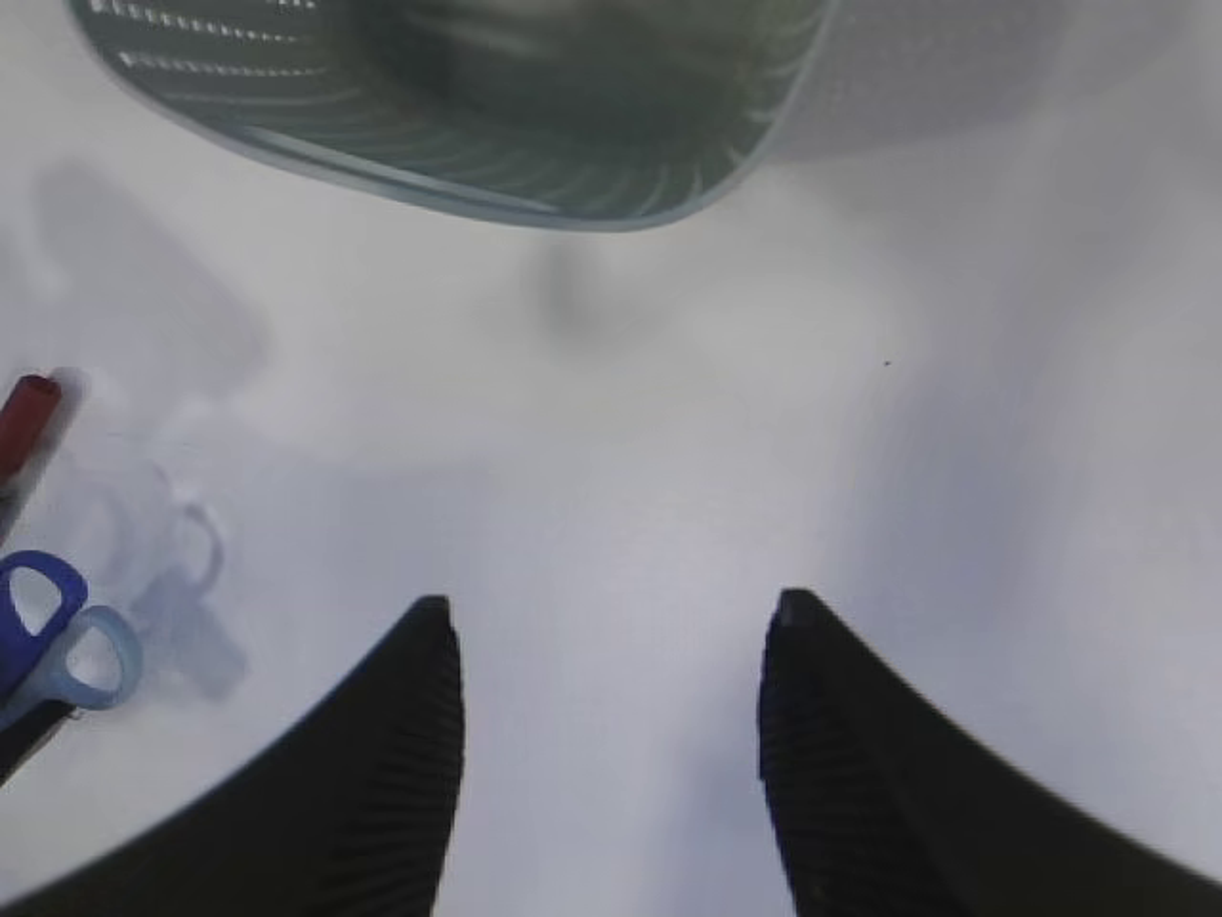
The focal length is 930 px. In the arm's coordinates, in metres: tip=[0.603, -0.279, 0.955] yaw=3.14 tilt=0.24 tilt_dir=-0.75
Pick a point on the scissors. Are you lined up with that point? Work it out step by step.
Scissors: at (35, 677)
Going straight down, the gripper lands at: (692, 370)
Offset right in the image ≈ -0.217 m
Offset up in the image ≈ -0.109 m
Image right, in the arm's axes = (cos(yaw), sin(yaw)) = (cos(3.14), sin(3.14)) = (-1.000, 0.002)
Image up, in the arm's axes = (-sin(yaw), cos(yaw)) = (-0.002, -1.000)
Move = offset right × image right + offset up × image up = -0.217 × (-1.000, 0.002) + (-0.109) × (-0.002, -1.000) = (0.217, 0.109) m
New position = tip + move = (0.603, -0.279) + (0.217, 0.109) = (0.820, -0.170) m
Distance to move = √(0.217² + 0.109²) = 0.243 m
Lined up (within 0.02 m)? 0.243 ≥ 0.02, so no
